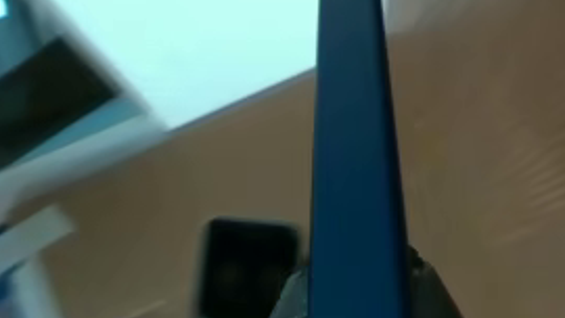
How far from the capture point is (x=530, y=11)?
489mm

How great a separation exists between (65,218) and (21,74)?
260 mm

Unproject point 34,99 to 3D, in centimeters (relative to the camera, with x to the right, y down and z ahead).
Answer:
(-31.0, -7.7, 87.9)

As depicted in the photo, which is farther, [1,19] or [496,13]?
[1,19]

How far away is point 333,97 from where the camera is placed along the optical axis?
0.097 m

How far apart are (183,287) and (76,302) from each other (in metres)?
0.142

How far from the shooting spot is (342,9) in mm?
110

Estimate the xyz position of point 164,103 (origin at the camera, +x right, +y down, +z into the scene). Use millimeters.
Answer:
(-159, -78, 944)

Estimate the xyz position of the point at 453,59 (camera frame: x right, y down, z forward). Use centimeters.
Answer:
(18.5, -10.8, 71.8)

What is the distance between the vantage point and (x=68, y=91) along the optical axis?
0.885 m

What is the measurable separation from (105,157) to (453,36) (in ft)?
1.835

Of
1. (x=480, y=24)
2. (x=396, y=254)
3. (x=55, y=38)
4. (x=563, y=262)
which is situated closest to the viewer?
(x=396, y=254)

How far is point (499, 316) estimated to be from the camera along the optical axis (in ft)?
3.130

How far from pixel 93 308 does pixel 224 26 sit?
0.432 meters

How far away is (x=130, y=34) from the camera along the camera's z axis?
0.732 m

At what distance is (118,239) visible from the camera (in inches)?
38.83

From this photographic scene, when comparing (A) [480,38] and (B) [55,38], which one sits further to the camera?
(B) [55,38]

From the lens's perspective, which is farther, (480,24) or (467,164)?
(467,164)

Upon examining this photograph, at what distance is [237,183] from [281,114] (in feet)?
0.404

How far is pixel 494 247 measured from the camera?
0.897 meters

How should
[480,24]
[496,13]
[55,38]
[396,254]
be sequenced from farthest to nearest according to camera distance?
[55,38], [480,24], [496,13], [396,254]

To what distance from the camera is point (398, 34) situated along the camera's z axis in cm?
90.2

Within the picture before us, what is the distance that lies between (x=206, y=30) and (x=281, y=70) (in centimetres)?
22.6
